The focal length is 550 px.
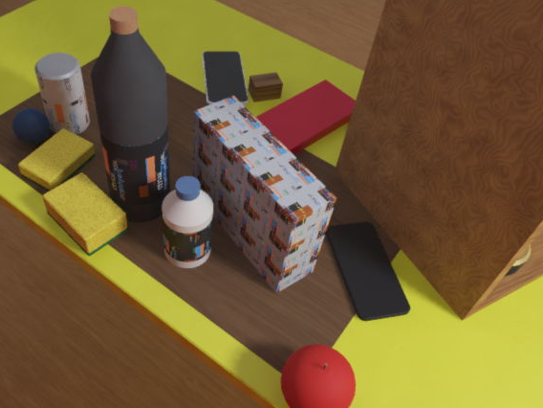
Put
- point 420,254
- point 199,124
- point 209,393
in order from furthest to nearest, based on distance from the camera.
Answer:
point 209,393 → point 420,254 → point 199,124

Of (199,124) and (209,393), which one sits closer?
(199,124)

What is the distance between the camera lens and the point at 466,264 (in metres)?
0.70

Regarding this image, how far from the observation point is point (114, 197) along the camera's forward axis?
763 millimetres

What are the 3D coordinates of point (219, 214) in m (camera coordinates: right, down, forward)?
(-0.075, 0.014, 0.787)

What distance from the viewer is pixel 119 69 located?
0.60m

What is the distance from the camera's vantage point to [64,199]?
747 mm

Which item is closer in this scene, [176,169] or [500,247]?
[500,247]

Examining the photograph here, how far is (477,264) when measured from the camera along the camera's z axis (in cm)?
68.8

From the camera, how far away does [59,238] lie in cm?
75.4

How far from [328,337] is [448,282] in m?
0.18

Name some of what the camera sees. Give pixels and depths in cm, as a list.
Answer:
- phone (224, 77): 101.0 cm
- block (265, 86): 96.8 cm
- can (62, 92): 80.6 cm
- sponge (56, 160): 80.7 cm

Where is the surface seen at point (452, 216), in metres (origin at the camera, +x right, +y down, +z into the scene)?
(0.224, 0.016, 0.697)

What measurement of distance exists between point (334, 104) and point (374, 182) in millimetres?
219

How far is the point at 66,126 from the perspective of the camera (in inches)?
33.77

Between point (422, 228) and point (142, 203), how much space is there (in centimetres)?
38.3

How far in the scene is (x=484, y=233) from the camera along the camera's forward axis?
661 millimetres

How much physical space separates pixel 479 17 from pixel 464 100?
90mm
